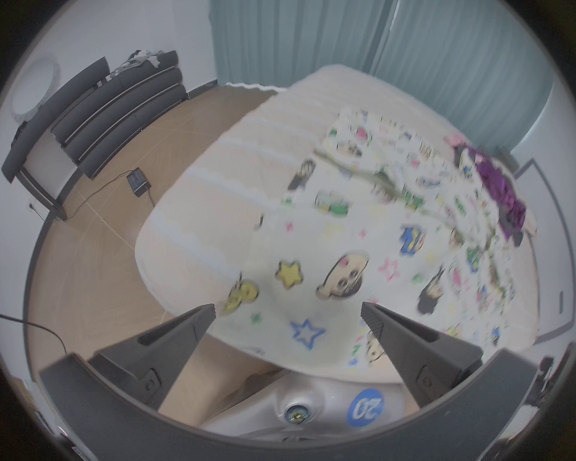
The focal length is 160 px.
What's the distance to point (163, 183) from the camera position? Say it as you would aloud.
Answer:
sixty-seven centimetres
Which has the lower depth value, point (372, 152) or point (193, 242)?
Answer:
point (193, 242)
How much extra distance from the camera does point (312, 150) have compared with point (281, 260)? Say it as you would aloud.
Answer:
eight centimetres
Does point (403, 172) lie beyond 13 centimetres of the camera? Return a boolean.
Answer:
true
Depth estimate for point (382, 270), please. Say it as you would aloud.
Answer:
fourteen centimetres
Between point (312, 150) and point (382, 270), what's the distance? Say it as you would aloud.
Answer:
eighteen centimetres
